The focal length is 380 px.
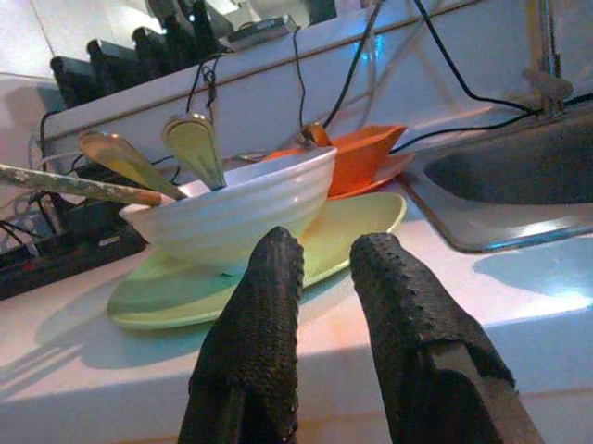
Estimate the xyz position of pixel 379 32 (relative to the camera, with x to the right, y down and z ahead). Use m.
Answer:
(0.126, -0.299, 0.575)

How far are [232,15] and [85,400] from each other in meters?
0.75

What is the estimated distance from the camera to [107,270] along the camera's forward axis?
422mm

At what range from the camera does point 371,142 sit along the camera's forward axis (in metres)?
0.37

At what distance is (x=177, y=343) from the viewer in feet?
0.65

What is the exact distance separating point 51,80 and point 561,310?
3.179 ft

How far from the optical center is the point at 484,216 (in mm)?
247

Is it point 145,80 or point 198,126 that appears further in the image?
point 145,80

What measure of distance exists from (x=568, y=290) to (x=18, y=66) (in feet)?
3.06

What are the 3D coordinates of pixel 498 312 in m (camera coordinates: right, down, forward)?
(0.082, 0.036, 0.153)

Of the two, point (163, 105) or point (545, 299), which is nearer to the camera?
point (545, 299)

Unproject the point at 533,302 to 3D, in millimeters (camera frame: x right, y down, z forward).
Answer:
(96, 32, 152)

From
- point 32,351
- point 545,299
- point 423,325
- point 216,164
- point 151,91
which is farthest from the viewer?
point 151,91

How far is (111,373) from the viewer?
19.3 cm

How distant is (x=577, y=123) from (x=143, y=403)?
1.988ft

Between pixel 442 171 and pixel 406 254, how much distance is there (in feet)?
1.52

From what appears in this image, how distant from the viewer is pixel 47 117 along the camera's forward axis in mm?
708

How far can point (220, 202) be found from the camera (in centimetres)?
20.3

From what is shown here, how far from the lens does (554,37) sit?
533 mm

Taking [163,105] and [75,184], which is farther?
[163,105]

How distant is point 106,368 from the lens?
0.20 metres

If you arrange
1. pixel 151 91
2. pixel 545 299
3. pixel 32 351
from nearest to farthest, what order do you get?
pixel 545 299
pixel 32 351
pixel 151 91

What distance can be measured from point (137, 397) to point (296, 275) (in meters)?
0.14
